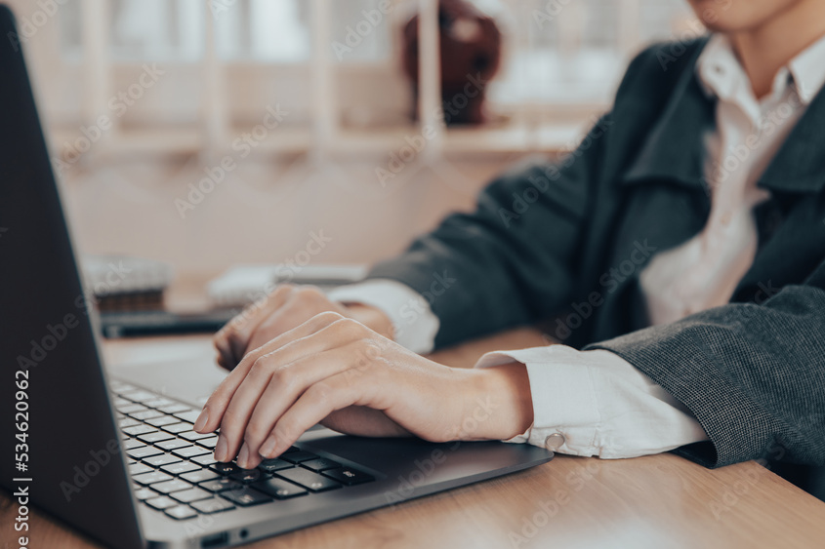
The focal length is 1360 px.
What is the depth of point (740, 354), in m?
0.70
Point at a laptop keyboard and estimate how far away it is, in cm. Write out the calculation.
Position in the image: (196, 470)
Endpoints: (122, 441), (372, 480)
Size in the image = √((372 - 122)² + (480 - 441)²) = 253 px
True size ≈ 11.7 cm
Depth = focal length · true size / size in the image = 1360 · 11.7 / 253 = 62.9 cm
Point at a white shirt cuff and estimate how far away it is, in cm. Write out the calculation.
Position in the image: (597, 405)
Endpoints: (477, 364), (706, 440)
Size in the image = √((706 - 477)² + (440 - 364)²) = 241 px
True size ≈ 12.3 cm
Depth = focal length · true size / size in the image = 1360 · 12.3 / 241 = 69.4 cm
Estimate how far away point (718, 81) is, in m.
1.04
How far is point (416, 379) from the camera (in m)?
0.68
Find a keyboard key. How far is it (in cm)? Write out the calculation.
Position in the image: (308, 479)
Endpoints: (277, 471), (341, 486)
Size in the image = √((341 - 277)² + (486 - 471)²) = 66 px
True size ≈ 3.0 cm
Depth = focal length · true size / size in the image = 1360 · 3.0 / 66 = 61.8 cm
